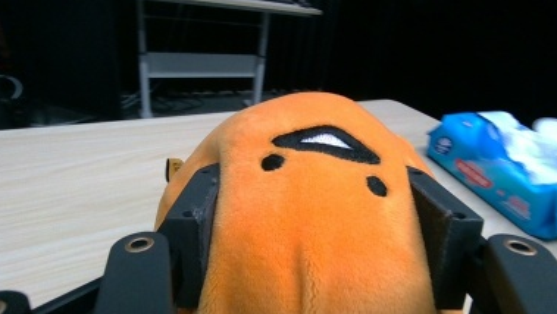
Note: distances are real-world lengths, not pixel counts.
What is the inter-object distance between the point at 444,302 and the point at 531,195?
1.196 ft

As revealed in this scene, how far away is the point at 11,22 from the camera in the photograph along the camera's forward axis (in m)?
1.450

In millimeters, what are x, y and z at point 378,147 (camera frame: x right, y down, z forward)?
(30, -3, 96)

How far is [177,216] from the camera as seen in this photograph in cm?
7.2

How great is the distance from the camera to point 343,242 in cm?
7.4

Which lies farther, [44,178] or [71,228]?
[44,178]

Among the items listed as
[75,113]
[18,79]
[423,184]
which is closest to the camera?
[423,184]

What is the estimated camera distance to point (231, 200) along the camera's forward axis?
0.083 m

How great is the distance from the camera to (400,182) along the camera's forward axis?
0.288 ft

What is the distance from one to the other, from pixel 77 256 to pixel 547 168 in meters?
0.486

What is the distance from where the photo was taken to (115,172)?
13.79 inches

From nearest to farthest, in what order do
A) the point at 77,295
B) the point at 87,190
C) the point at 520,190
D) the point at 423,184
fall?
1. the point at 77,295
2. the point at 423,184
3. the point at 87,190
4. the point at 520,190

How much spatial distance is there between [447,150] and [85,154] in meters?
0.476

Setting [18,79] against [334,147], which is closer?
[334,147]

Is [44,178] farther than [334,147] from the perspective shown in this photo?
Yes

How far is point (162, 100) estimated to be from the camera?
229.6 cm

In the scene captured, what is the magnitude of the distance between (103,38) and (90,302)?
1694mm

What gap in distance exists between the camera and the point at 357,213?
7.8cm

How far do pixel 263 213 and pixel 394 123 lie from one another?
579 millimetres

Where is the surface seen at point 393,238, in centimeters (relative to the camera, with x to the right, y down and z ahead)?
(2.7, 2.0, 7.6)

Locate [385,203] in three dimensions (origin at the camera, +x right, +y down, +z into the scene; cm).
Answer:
(2.8, 1.2, 8.2)

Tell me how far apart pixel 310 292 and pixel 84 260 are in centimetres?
24.6

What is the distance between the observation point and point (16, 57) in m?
1.530
